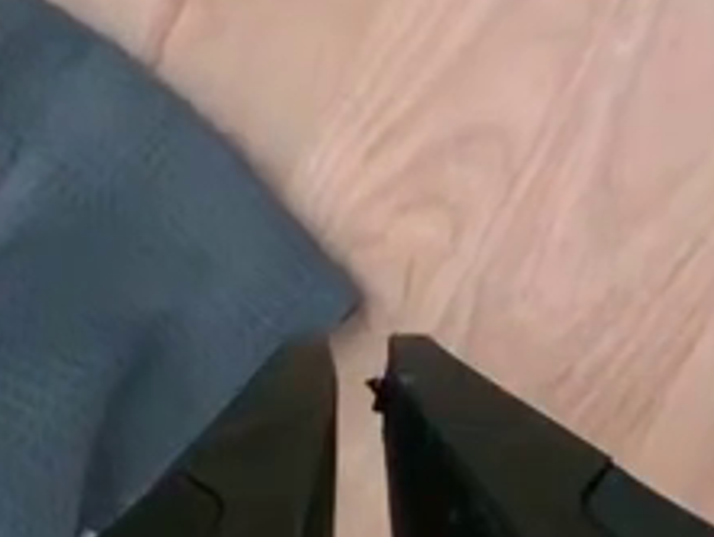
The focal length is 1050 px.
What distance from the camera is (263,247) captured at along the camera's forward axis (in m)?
0.23

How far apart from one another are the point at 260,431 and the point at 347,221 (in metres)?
0.16

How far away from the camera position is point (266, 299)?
0.23 meters

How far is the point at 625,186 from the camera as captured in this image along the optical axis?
229 millimetres

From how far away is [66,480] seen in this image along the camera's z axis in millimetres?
210

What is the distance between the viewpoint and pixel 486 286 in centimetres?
23.4

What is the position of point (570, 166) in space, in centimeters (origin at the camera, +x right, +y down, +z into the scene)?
(4.5, -2.2, 23.2)

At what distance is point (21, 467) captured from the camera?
0.21 metres

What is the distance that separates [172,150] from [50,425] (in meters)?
0.07

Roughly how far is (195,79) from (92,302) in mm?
64

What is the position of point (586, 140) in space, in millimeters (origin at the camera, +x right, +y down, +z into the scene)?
(49, -28, 231)

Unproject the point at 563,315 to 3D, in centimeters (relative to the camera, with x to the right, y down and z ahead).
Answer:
(4.3, 1.0, 22.9)

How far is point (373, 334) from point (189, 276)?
43 mm

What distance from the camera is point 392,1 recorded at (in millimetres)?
246

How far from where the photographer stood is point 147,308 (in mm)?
233

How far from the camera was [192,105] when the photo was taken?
0.26 meters

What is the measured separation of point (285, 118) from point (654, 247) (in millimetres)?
88

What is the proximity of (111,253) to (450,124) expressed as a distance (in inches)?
3.25
